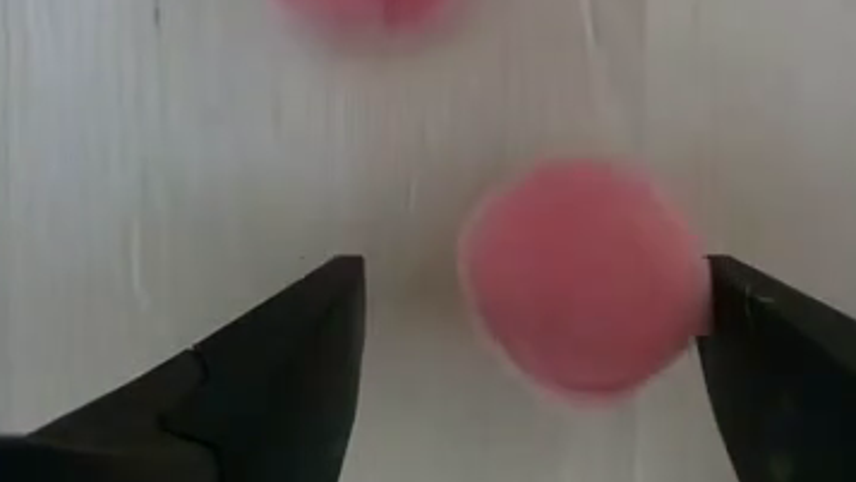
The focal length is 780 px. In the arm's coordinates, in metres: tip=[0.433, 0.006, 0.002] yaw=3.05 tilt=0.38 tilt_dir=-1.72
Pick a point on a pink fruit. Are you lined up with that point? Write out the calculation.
Pink fruit: pixel (583, 274)
Going straight down, the gripper lands at: (536, 297)
Error right in the image ≈ 0.005 m
Error up in the image ≈ 0.004 m
Image right, in the arm's axes = (cos(yaw), sin(yaw)) = (cos(3.05), sin(3.05)) = (-0.996, 0.091)
Image up, in the arm's axes = (-sin(yaw), cos(yaw)) = (-0.091, -0.996)
Move = error right × image right + error up × image up = 0.005 × (-0.996, 0.091) + 0.004 × (-0.091, -0.996) = (-0.005, -0.004) m
Goal = tip + move = (0.433, 0.006) + (-0.005, -0.004) = (0.428, 0.002) m
Distance to move = √((-0.005)² + (-0.004)²) = 0.006 m
Lined up (within 0.02 m)? 0.006 < 0.02, so yes
